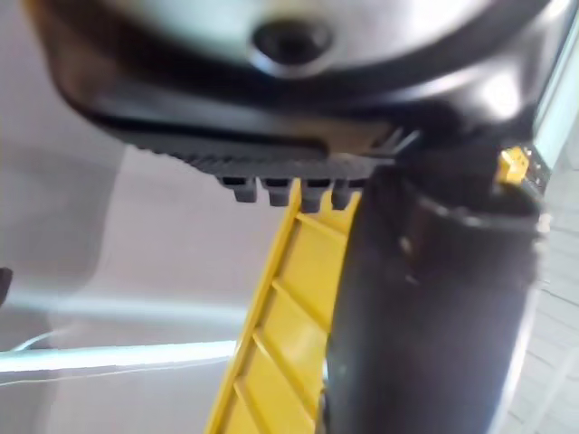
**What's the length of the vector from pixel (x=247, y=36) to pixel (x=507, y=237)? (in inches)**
2.2 inches

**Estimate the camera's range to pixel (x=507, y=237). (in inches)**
1.7 inches

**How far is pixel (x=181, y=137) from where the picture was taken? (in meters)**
0.061 meters

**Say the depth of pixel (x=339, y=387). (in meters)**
0.065 meters

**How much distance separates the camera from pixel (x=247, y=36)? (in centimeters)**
4.8 centimeters

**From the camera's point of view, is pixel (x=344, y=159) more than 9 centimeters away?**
no

